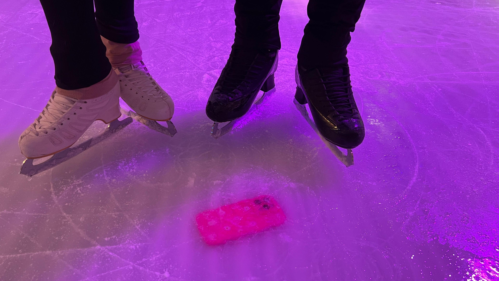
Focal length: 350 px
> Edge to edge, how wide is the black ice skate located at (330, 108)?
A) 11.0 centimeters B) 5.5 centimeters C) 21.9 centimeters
A)
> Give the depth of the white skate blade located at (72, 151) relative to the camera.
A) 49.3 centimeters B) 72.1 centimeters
B)
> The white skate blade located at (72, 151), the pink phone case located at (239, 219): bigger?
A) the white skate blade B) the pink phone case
A)
